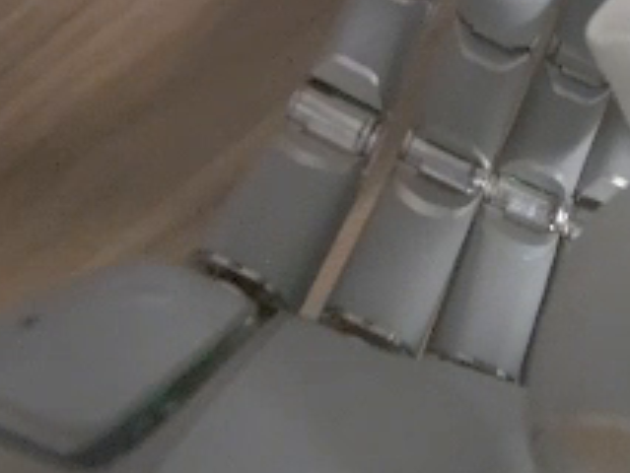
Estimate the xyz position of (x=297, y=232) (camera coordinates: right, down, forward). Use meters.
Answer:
(-0.002, -0.001, 0.102)

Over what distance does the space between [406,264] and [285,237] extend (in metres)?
0.02

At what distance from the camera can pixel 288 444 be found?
0.07 metres

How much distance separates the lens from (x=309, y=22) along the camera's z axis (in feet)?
0.55

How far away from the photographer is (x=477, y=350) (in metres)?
0.10

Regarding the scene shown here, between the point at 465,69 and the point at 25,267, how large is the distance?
14.0 cm

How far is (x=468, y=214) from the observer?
0.11m

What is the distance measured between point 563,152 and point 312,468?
0.07 metres

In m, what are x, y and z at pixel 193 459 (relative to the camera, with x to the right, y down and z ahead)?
(-0.010, 0.018, 0.065)

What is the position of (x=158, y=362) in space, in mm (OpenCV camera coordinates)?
(-14, 11, 72)

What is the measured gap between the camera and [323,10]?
166mm

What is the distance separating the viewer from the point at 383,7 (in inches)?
4.36

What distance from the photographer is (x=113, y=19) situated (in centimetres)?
15.6

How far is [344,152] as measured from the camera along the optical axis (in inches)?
4.23

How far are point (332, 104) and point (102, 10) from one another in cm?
6.9

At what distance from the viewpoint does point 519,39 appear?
0.10 meters
